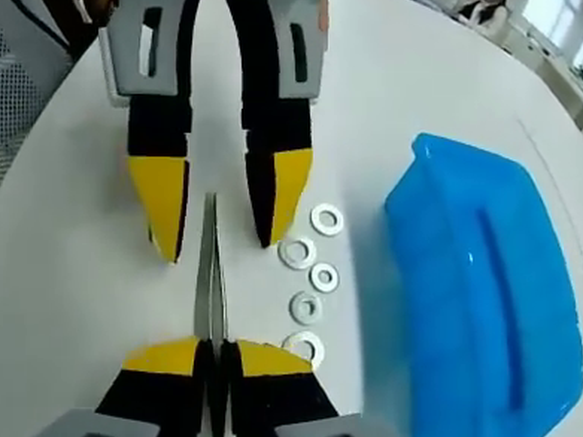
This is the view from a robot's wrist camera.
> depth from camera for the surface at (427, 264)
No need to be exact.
145 millimetres
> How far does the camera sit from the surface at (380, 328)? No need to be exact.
150 millimetres
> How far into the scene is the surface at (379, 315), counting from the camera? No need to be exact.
154 millimetres
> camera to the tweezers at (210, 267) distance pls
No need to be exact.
140 millimetres
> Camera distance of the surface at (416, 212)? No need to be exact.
158 millimetres
